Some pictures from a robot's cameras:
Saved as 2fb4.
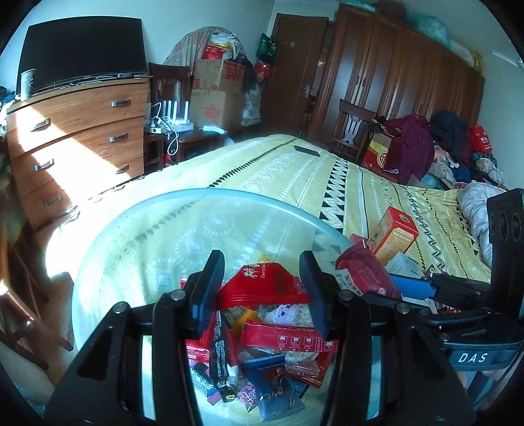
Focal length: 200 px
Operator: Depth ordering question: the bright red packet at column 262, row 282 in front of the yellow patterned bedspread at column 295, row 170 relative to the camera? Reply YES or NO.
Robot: YES.
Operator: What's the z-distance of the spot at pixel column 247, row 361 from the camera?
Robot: It's about 162 millimetres away.
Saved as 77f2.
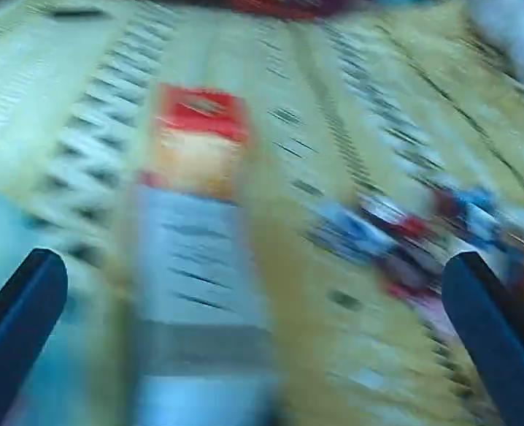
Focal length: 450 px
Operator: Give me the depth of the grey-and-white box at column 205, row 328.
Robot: It's roughly 241 millimetres from the lens.
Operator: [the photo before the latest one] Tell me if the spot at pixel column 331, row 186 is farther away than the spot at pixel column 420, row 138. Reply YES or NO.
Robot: NO.
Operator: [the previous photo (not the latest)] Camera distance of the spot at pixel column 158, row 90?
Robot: I'd estimate 1144 millimetres.
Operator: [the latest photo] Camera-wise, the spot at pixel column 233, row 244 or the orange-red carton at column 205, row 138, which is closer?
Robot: The nearer one is the spot at pixel column 233, row 244.
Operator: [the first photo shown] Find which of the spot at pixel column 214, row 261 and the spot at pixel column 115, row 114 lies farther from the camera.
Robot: I think the spot at pixel column 115, row 114.
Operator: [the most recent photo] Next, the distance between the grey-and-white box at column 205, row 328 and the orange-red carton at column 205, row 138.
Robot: About 192 millimetres apart.
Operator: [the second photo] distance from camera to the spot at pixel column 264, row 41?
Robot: The spot at pixel column 264, row 41 sits about 1076 millimetres away.
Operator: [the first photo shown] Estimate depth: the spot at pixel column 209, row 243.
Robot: I'd say 360 millimetres.
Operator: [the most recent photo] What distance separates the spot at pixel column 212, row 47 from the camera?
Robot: About 977 millimetres from the camera.
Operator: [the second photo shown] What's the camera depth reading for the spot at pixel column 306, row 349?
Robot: Its depth is about 408 millimetres.
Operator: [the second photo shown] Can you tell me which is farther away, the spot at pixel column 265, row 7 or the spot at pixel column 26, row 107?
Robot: The more distant is the spot at pixel column 265, row 7.
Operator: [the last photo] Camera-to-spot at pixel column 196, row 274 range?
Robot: 274 millimetres, roughly.
